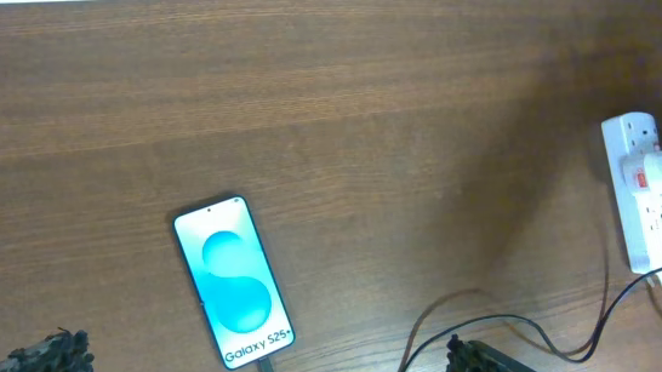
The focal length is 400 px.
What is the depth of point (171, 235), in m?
0.384
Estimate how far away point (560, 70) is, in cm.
51.4
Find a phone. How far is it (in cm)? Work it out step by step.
Location: (221, 246)
Edges: (207, 206), (262, 356)
Span in the image = √((262 − 207)² + (356 − 206)²) = 160 px
Real span ≈ 15.7 cm
Depth = focal length × real span / span in the image = 400 × 15.7 / 160 = 39.2 cm
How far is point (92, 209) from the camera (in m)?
0.370
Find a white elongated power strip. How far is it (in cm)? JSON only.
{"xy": [631, 133], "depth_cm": 49.9}
